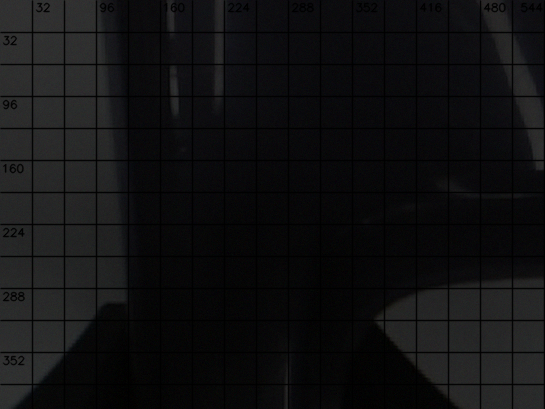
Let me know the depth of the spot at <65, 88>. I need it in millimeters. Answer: It's roughly 123 millimetres from the lens.
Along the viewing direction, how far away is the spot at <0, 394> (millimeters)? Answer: Around 145 millimetres.
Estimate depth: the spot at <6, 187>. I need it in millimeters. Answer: Depth: 130 millimetres.
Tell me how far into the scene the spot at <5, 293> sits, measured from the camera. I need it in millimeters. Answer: Close to 137 millimetres.
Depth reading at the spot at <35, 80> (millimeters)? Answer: About 123 millimetres.
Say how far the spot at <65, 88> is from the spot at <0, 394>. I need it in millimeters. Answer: Close to 63 millimetres.
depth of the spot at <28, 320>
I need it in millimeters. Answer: About 138 millimetres from the camera.
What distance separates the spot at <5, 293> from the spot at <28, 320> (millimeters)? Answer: Best guess: 7 millimetres.
